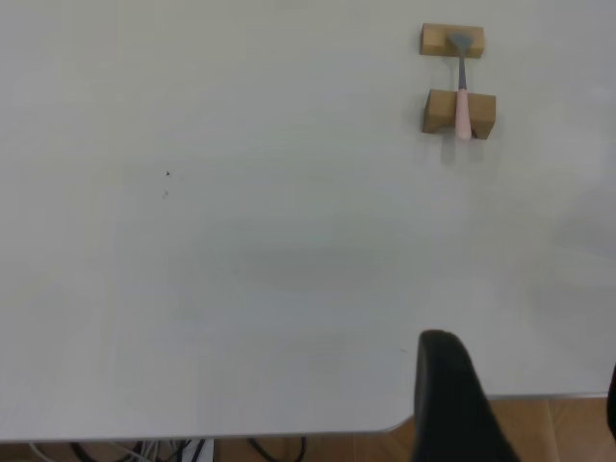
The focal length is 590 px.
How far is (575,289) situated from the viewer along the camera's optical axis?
0.472 m

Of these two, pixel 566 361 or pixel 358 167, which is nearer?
pixel 566 361

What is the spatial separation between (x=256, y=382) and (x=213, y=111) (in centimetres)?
25.8

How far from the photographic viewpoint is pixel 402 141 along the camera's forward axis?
53.6 centimetres

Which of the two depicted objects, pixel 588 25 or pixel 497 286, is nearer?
pixel 497 286

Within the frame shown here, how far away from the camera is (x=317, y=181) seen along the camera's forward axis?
518 millimetres

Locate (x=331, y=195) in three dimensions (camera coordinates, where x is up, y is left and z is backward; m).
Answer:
(0.037, -0.015, -0.512)

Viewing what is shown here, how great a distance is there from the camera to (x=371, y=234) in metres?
0.495

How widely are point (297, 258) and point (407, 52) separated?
0.245 meters

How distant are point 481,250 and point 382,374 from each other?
13.4cm

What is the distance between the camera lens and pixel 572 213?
0.501 m

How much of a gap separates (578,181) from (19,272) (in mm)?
475

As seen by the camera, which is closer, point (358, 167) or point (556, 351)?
point (556, 351)

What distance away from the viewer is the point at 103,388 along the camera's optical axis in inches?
17.44

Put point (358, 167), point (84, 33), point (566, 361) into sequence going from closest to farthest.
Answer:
point (566, 361) < point (358, 167) < point (84, 33)

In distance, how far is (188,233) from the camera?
497 millimetres

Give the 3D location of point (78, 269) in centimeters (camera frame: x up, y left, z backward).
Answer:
(-2.5, 19.2, -48.4)

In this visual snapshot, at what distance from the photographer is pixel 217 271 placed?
0.481m

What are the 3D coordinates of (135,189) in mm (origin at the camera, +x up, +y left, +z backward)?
(43, 156, -517)

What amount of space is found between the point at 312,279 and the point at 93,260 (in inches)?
7.10

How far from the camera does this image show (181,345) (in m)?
0.456

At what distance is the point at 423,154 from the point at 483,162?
0.052m

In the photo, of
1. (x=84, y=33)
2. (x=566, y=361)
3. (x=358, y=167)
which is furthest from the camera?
(x=84, y=33)
